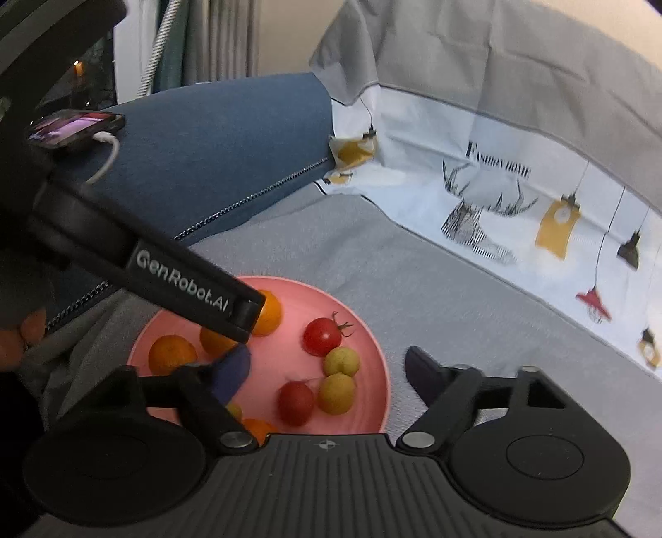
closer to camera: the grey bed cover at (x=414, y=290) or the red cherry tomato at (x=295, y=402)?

the red cherry tomato

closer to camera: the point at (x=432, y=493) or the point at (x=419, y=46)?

the point at (x=432, y=493)

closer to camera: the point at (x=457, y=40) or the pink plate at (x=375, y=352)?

the pink plate at (x=375, y=352)

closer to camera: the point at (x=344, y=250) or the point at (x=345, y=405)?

the point at (x=345, y=405)

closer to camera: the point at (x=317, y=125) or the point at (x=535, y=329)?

the point at (x=535, y=329)

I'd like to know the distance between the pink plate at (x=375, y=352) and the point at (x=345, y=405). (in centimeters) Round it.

5 cm

